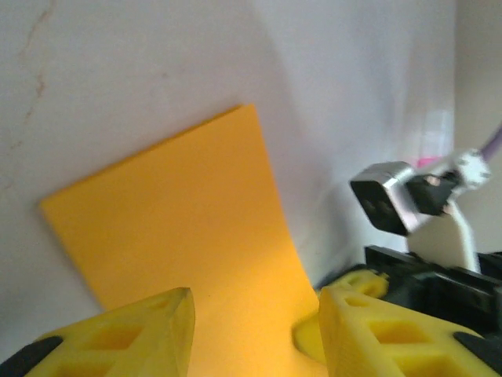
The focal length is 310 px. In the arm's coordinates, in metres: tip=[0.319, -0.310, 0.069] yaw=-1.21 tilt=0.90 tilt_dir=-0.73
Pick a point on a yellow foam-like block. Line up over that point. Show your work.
Yellow foam-like block: at (185, 214)
Where the gripper would land: (164, 266)
Offset right in the picture ≈ 0.011 m
Offset up in the picture ≈ 0.020 m
Picture right, in the arm's axes = (cos(yaw), sin(yaw)) = (cos(-1.21), sin(-1.21)) = (0.353, -0.936)
Picture up, in the arm's axes = (-sin(yaw), cos(yaw)) = (0.936, 0.353)
Move = offset right × picture right + offset up × picture up = 0.011 × (0.353, -0.936) + 0.020 × (0.936, 0.353) = (0.023, -0.003) m
New position = tip + move = (0.319, -0.310) + (0.023, -0.003) = (0.342, -0.313) m
Length of the move = √(0.023² + (-0.003)²) = 0.023 m
Lined up already (within 0.02 m)? 0.023 ≥ 0.02, so no
